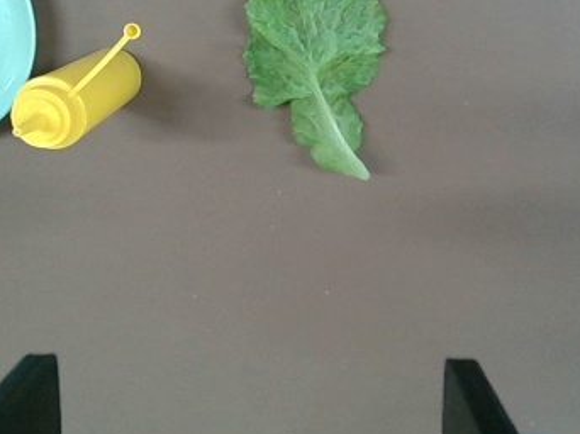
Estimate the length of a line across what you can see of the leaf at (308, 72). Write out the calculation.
Actual size ~ 10.1 cm
Edge pixels: (248, 68), (372, 77)
Apparent size = sqrt((372 - 248)**2 + (77 - 68)**2) = 124 px
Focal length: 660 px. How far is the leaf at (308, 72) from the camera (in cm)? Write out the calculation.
Distance = focal length * actual size / apparent size = 660 * 10.1 / 124 = 53.8 cm
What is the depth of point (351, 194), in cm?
56.8
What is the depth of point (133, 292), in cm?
59.9
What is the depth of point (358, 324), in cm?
60.0
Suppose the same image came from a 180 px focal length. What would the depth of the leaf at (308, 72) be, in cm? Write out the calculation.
Distance = focal length * actual size / apparent size = 180 * 10.1 / 124 = 14.7 cm
